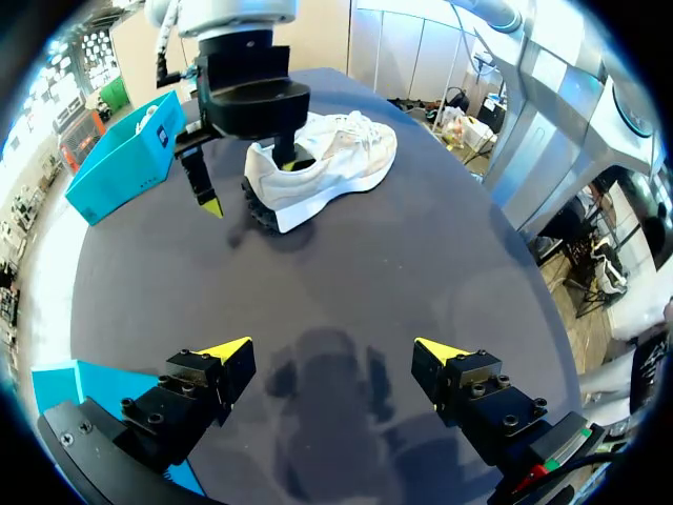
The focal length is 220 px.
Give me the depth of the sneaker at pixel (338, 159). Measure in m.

0.272 metres.

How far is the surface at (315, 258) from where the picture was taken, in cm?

28.9 centimetres.

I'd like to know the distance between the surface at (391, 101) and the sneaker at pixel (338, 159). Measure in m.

2.555 metres.

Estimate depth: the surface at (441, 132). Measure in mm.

1837 millimetres.

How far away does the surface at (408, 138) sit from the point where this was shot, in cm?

44.4 centimetres.

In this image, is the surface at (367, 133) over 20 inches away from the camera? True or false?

False.

